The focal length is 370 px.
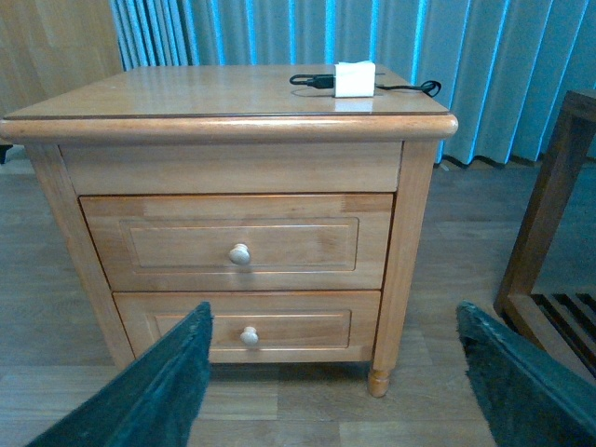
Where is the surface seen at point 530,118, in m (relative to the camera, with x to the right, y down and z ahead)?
(0.947, -0.448, 1.503)

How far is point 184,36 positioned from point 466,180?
1.172 meters

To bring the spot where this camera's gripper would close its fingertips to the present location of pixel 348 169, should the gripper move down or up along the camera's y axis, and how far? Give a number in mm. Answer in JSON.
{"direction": "up", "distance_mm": 87}

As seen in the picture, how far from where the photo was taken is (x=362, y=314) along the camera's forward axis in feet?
1.745

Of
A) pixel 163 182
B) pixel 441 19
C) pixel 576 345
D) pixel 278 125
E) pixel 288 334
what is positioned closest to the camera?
pixel 278 125

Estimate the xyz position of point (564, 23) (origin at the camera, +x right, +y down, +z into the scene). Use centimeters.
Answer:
(93.7, -72.1, 129.6)

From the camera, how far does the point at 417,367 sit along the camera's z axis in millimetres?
697

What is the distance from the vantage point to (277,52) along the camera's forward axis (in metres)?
1.365

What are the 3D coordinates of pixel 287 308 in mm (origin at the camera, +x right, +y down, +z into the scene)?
(-16, 114, 525)

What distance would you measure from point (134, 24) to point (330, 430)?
1322mm

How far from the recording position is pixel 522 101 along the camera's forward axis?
4.634 feet

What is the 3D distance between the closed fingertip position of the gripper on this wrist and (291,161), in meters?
0.322

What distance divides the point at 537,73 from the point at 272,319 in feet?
4.907

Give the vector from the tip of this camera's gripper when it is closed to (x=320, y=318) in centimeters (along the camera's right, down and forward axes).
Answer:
(2.4, 10.9, 43.5)

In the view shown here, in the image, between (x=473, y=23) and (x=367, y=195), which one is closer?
(x=367, y=195)

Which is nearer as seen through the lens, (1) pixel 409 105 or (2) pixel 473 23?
(1) pixel 409 105

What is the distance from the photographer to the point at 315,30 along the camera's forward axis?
1.330m

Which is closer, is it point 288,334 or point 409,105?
point 409,105

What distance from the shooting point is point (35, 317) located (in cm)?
83.5

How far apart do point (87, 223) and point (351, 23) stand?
122.3cm

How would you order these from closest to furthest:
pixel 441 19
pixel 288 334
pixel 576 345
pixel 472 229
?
pixel 288 334
pixel 576 345
pixel 472 229
pixel 441 19

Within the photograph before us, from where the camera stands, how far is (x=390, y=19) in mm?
1318

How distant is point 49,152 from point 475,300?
33.68 inches

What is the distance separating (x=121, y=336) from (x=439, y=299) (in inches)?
26.22

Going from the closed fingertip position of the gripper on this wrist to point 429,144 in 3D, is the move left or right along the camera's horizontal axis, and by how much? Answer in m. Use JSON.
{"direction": "right", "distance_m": 0.133}

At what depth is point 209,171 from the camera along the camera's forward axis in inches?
16.30

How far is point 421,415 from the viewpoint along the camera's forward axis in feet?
2.019
